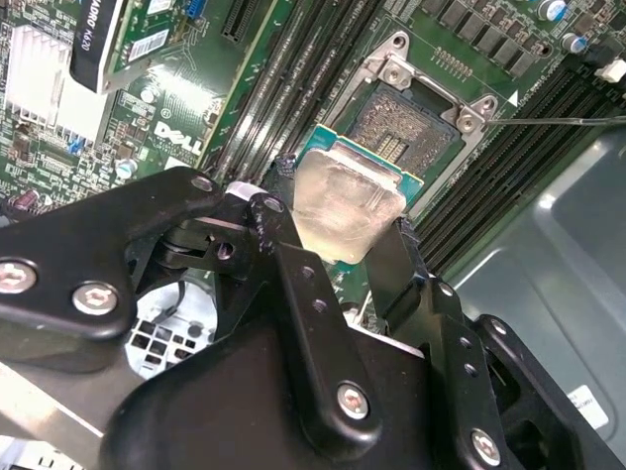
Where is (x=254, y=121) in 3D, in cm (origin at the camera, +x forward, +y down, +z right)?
(19.9, -5.8, -3.0)

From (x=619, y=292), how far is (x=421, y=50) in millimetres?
138

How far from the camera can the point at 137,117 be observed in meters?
0.202

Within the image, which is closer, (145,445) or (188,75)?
(145,445)

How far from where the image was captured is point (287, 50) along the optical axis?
0.592 ft

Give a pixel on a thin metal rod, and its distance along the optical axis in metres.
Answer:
(562, 120), 0.196 metres

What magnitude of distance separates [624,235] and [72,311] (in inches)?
8.45

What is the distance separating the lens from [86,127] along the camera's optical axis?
196 millimetres

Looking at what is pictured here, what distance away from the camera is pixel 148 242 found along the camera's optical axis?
86 millimetres

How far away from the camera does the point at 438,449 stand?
6.9 centimetres

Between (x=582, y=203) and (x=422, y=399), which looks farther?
(x=582, y=203)

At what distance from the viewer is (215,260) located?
0.106 m

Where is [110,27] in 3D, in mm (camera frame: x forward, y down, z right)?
(116, -62, -61)

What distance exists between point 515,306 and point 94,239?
0.208 m

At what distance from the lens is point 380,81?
0.613 feet

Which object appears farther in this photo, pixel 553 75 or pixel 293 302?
pixel 553 75

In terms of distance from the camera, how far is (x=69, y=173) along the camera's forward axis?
22.1 cm

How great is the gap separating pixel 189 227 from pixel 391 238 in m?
0.077
